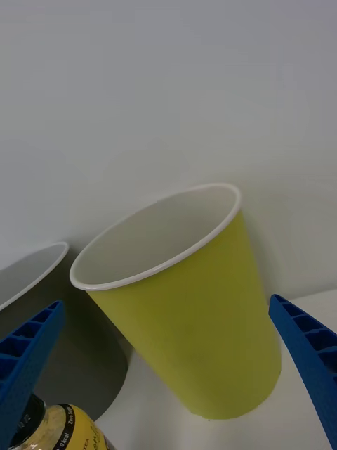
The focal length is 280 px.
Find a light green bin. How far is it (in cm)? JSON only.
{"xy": [204, 337], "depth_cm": 26.0}
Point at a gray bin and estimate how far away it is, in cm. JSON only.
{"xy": [91, 365], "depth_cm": 38.0}
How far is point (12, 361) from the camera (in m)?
0.099
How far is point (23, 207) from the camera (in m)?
0.441
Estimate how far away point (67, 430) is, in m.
0.198
